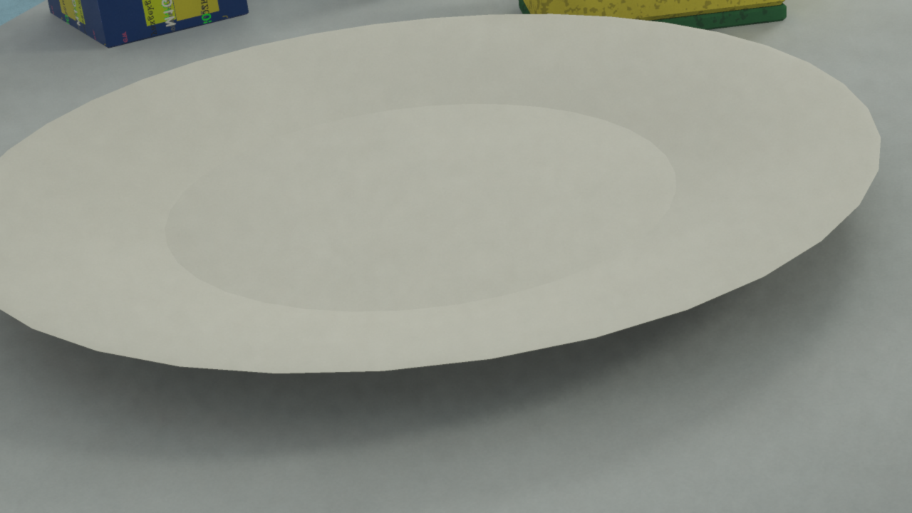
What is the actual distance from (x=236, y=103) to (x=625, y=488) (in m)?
0.241

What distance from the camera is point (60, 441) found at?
30.6 cm

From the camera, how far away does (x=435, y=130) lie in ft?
1.463

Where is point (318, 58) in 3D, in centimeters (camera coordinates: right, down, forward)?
(-4.8, -6.8, 49.0)

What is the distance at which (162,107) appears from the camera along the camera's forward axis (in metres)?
0.459

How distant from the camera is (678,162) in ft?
1.320

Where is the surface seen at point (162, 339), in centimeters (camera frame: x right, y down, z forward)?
(-6.4, 1.8, 30.9)

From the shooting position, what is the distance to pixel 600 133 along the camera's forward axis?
0.430 m

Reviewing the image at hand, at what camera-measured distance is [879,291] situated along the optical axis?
332 mm

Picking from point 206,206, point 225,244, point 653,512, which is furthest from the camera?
point 206,206

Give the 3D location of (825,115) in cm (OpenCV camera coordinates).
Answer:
(10.2, -3.9, 39.3)

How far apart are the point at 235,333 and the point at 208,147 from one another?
140mm

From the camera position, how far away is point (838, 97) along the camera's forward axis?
15.71 inches

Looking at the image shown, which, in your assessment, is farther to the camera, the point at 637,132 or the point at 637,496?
the point at 637,132

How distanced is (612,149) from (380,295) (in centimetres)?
10.5

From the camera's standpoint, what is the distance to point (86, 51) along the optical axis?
0.578m

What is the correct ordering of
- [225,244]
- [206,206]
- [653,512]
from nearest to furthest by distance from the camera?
[653,512] < [225,244] < [206,206]

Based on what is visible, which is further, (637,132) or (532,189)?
(637,132)

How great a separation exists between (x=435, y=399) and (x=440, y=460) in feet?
0.078

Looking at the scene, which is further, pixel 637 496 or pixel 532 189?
pixel 532 189

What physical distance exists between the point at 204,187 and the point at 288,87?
6.9cm

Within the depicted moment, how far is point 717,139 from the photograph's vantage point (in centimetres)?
40.5

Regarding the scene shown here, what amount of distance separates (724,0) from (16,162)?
260mm
